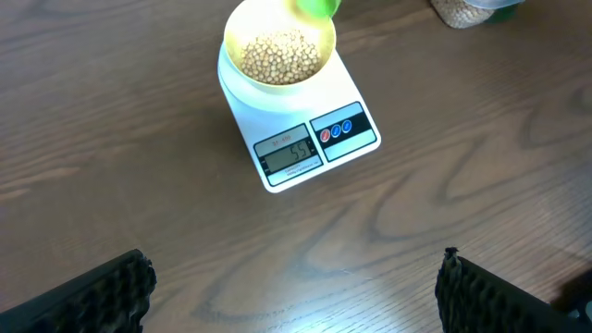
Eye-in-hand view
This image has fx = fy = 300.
Centering the tool tip on the white scale at (309, 129) calls for a sideways translation of 13 mm to the right.
The distance from the fingertips to the bowl at (262, 17) is 326 mm.
For the fingertips to be even with the white scale at (309, 129), the arm must advance 270 mm.
